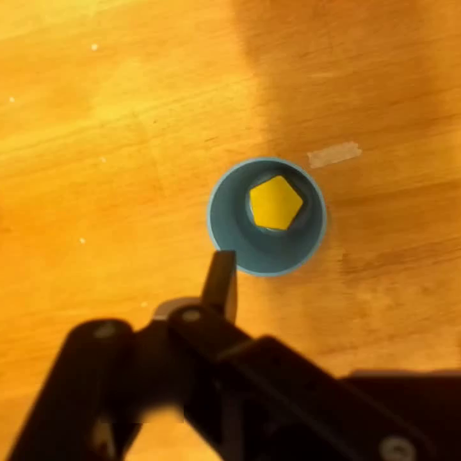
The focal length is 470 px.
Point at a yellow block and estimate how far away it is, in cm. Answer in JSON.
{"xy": [276, 203], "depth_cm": 37.8}
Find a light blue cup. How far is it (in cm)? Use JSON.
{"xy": [268, 253], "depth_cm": 35.5}
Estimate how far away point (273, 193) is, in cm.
37.6
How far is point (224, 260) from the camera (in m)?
0.14
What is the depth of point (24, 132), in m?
0.41
